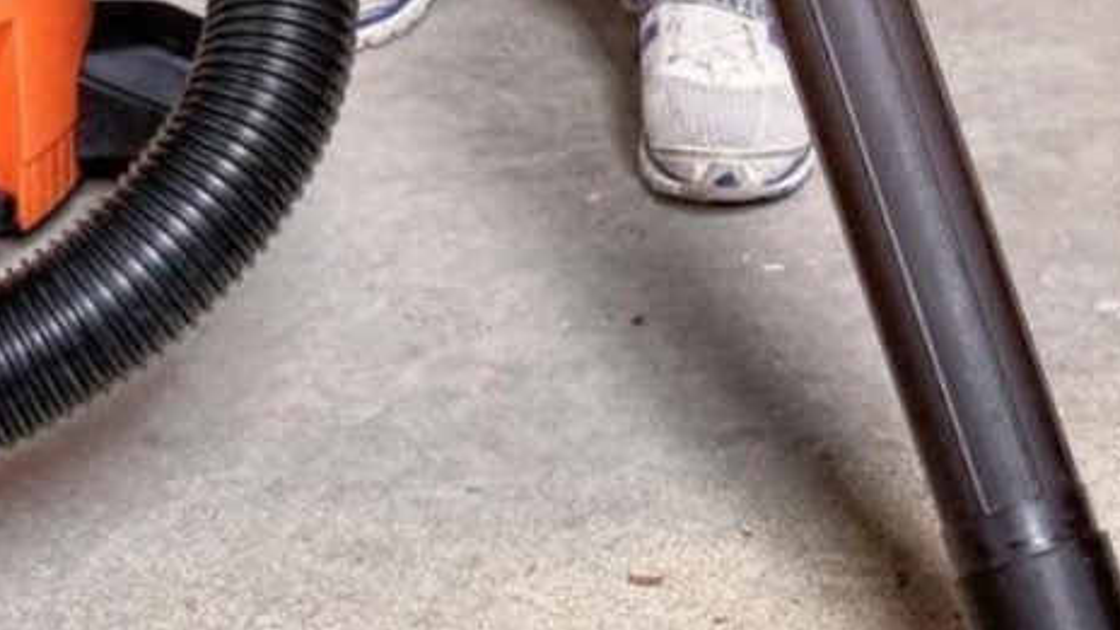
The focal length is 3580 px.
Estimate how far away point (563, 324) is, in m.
2.04
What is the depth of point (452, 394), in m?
1.97
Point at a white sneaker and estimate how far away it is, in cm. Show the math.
Position in the image: (718, 107)
Opposite edges: (674, 3), (759, 201)
Apparent size = sqrt((759 - 674)**2 + (201 - 3)**2) = 215 px
Actual size ~ 13.1 cm
Distance = focal length * actual size / apparent size = 3580 * 13.1 / 215 = 218.1 cm
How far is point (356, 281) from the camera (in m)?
2.10
